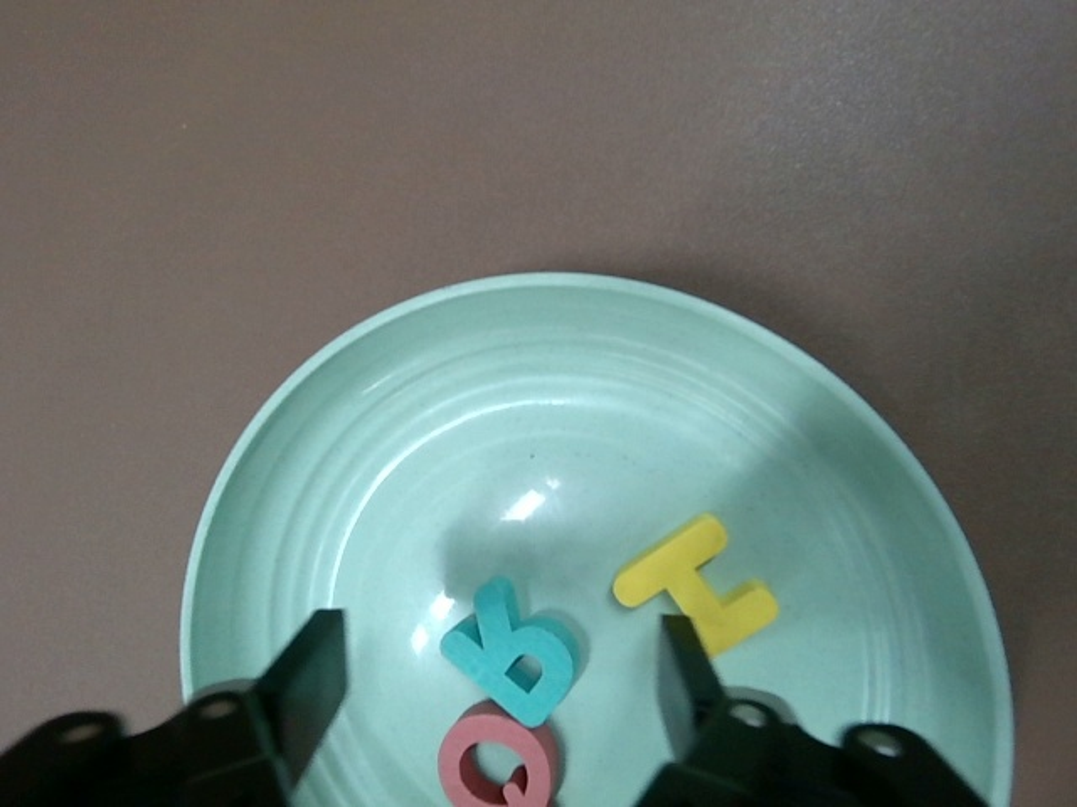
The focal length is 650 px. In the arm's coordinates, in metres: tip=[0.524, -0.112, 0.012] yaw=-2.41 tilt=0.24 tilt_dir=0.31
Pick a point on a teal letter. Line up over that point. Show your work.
Teal letter: pixel (514, 651)
Where the gripper would land: (512, 644)
Error right in the image: about 0.001 m
Error up in the image: about -0.002 m
Image right, in the arm's axes = (cos(yaw), sin(yaw)) = (cos(-2.41), sin(-2.41)) = (-0.744, -0.668)
Image up, in the arm's axes = (-sin(yaw), cos(yaw)) = (0.668, -0.744)
Move = error right * image right + error up * image up = 0.001 * (-0.744, -0.668) + (-0.002) * (0.668, -0.744) = (-0.002, 0.001) m
New position = tip + move = (0.524, -0.112) + (-0.002, 0.001) = (0.522, -0.111) m
Distance to move = sqrt((-0.002)^2 + 0.001^2) = 0.002 m
Already lined up (within 0.02 m)? 0.002 < 0.02, so yes
